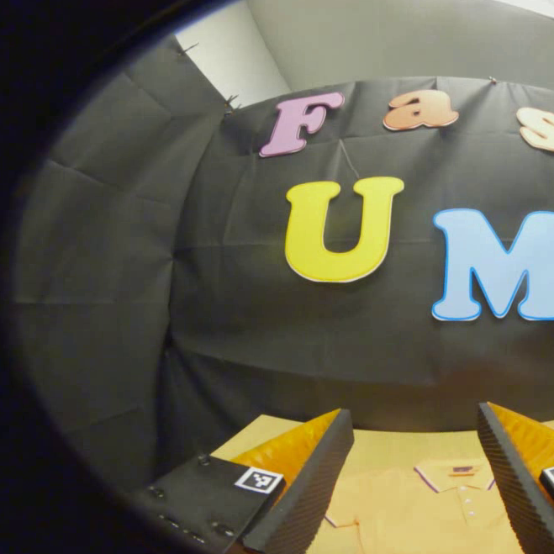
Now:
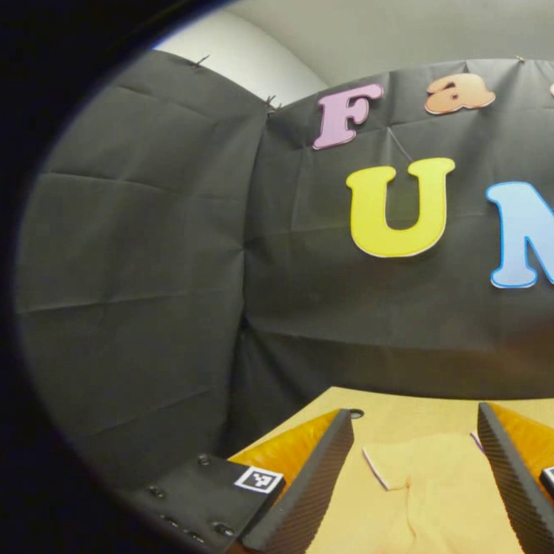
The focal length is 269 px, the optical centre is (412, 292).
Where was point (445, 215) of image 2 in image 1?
[387, 240]
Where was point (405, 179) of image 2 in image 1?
[349, 197]
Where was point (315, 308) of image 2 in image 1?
[242, 331]
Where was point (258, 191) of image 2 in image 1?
[198, 196]
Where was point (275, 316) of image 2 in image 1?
[201, 336]
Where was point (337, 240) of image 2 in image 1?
[270, 258]
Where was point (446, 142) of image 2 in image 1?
[399, 161]
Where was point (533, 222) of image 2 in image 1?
[480, 252]
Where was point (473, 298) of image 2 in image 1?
[412, 329]
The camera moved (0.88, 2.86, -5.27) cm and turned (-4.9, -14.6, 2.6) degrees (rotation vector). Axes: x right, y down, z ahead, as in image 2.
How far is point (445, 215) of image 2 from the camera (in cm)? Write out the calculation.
Same point in image 1: (387, 240)
Lens distortion: too large to triangulate
Estimated depth ~ 76.8 cm
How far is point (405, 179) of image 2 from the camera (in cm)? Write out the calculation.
Same point in image 1: (349, 197)
Lens distortion: too large to triangulate
Estimated depth ~ 82.6 cm
